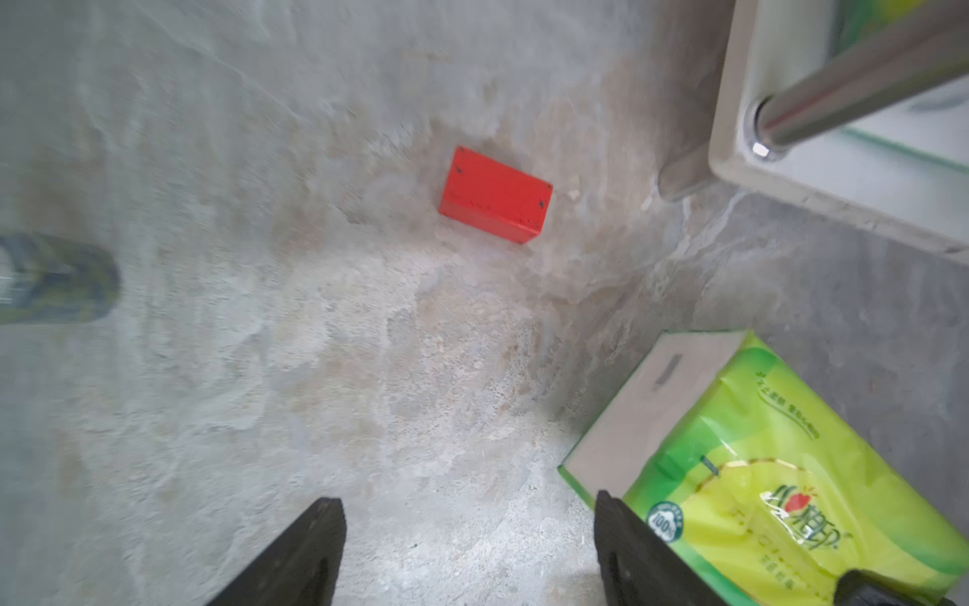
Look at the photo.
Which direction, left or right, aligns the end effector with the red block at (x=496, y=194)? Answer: right
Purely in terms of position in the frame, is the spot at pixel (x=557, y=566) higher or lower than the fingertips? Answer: lower
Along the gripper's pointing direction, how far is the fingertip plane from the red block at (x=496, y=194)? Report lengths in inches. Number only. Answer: 5.0
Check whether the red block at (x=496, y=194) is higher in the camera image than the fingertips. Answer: yes
